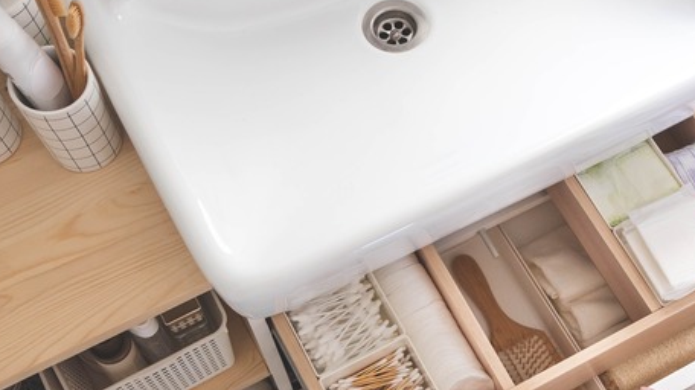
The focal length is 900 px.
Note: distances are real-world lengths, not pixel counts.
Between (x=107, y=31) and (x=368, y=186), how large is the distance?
26 centimetres

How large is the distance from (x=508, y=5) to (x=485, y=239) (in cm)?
27

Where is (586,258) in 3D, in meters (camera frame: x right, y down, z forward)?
(0.26, 0.07, 0.97)

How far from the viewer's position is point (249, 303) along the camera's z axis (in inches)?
28.6

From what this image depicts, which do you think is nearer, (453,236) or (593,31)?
(593,31)

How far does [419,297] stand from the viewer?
0.89 meters

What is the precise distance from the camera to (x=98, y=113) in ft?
2.61

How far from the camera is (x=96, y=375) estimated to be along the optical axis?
39.6 inches

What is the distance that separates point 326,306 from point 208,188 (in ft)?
0.65

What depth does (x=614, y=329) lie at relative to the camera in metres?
0.93

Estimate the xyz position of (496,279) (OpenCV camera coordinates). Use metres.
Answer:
(0.17, 0.10, 1.00)

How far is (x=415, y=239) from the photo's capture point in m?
0.77

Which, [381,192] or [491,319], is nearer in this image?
[381,192]

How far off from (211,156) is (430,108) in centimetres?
20

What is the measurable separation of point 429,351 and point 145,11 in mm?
416

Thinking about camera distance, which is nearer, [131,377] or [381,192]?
[381,192]

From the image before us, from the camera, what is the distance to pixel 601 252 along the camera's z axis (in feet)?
2.94

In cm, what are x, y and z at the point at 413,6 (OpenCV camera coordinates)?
(7, -19, 90)

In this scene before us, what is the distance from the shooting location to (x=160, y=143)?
0.75 metres

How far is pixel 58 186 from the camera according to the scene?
843mm

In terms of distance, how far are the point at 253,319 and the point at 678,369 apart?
0.43 meters
